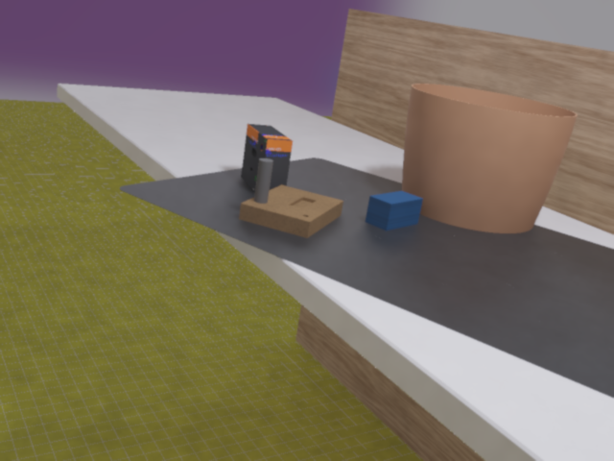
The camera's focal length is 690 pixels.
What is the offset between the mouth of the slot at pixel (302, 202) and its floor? roughly 0.4 centimeters
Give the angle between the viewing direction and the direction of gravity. roughly 72 degrees
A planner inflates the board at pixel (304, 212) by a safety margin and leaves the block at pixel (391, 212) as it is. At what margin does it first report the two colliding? roughly 3.2 centimeters
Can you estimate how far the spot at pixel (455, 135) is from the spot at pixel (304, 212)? roughly 21.7 centimeters
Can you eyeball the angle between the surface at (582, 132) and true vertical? roughly 0 degrees
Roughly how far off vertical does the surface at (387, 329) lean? roughly 90 degrees
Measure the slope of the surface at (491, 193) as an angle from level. roughly 82 degrees
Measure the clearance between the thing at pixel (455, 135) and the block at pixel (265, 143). roughly 15.9 centimeters
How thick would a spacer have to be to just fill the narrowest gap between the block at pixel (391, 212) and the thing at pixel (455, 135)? roughly 3.4 centimeters
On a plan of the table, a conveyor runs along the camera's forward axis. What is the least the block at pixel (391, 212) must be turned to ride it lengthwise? roughly 41 degrees
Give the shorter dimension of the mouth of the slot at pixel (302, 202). roughly 1.8 centimeters
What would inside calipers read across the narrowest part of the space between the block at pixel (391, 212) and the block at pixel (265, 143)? roughly 11.3 centimeters
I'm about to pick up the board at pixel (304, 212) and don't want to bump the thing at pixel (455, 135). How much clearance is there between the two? roughly 11.7 centimeters
